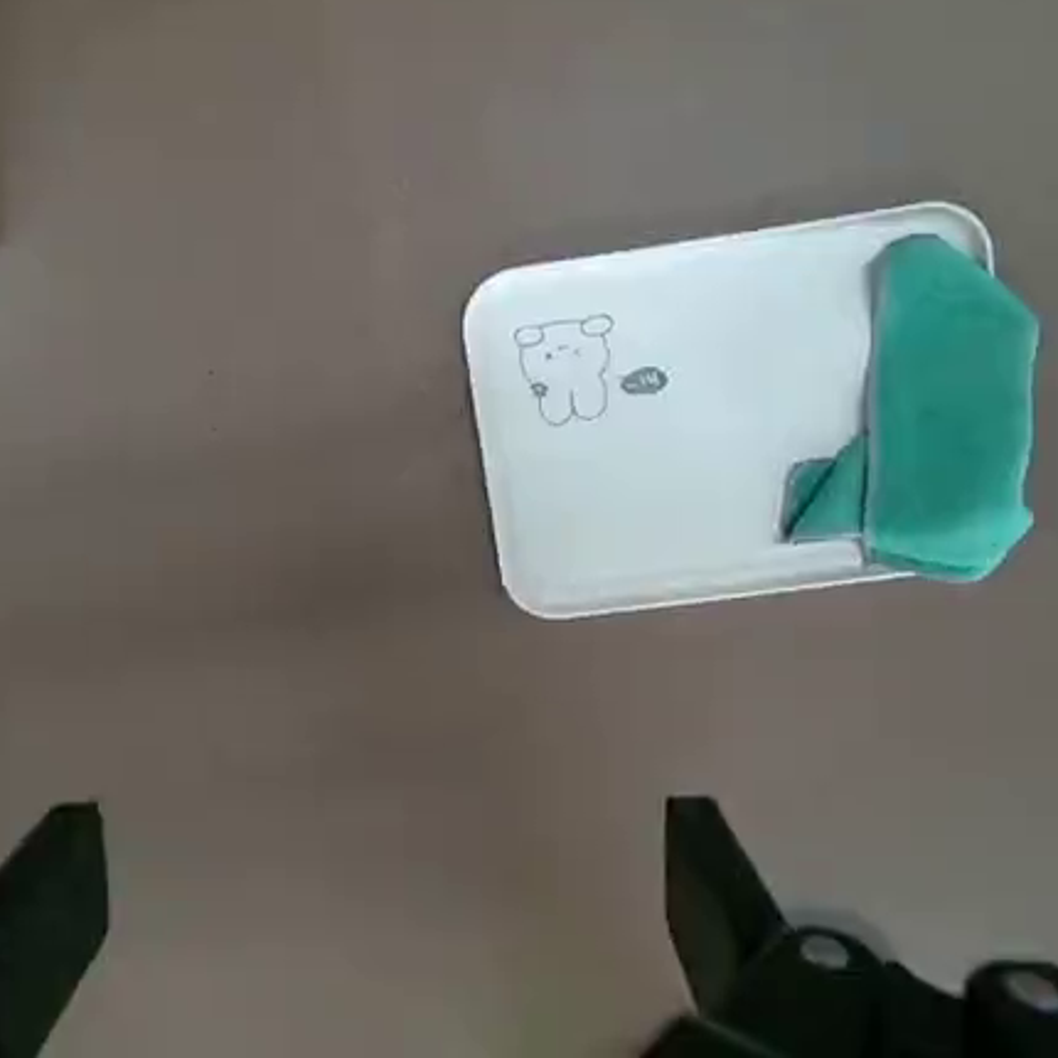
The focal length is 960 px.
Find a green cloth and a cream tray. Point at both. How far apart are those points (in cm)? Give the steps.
Green cloth: at (941, 439), depth: about 54.7 cm
Cream tray: at (690, 456), depth: about 59.0 cm
Offset in the image plane: about 13.5 cm
Depth offset = 59.0 - 54.7 = 4.3 cm
Straight-line distance = sqrt(offset in the image plane^2 + depth offset^2) = sqrt(13.5^2 + 4.3^2) = 14.2 cm
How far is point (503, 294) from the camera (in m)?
0.575
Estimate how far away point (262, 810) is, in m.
0.665
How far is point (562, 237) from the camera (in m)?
0.571
